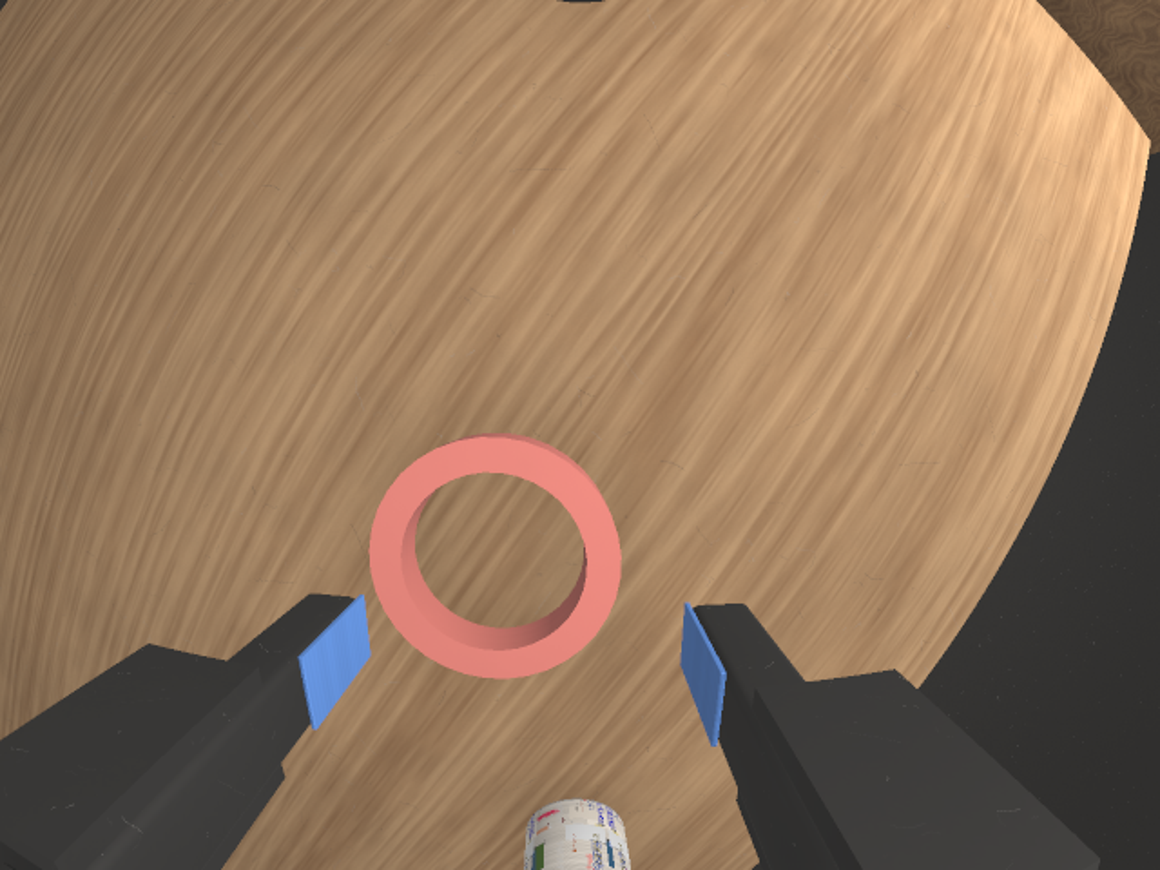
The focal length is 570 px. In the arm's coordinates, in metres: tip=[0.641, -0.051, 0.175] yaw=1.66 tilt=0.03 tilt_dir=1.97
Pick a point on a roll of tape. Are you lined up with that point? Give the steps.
Roll of tape: pixel (470, 637)
Going straight down, the gripper lands at: (540, 503)
Gap right in the image ≈ -0.031 m
Gap up in the image ≈ -0.057 m
Image right, in the arm's axes = (cos(yaw), sin(yaw)) = (cos(1.66), sin(1.66)) = (-0.089, 0.996)
Image up, in the arm's axes = (-sin(yaw), cos(yaw)) = (-0.996, -0.089)
Move = gap right × image right + gap up × image up = -0.031 × (-0.089, 0.996) + (-0.057) × (-0.996, -0.089) = (0.060, -0.026) m
Goal = tip + move = (0.641, -0.051) + (0.060, -0.026) = (0.701, -0.077) m
Distance to move = √(0.060² + (-0.026)²) = 0.065 m
Lined up (within 0.02 m)? 0.065 ≥ 0.02, so no
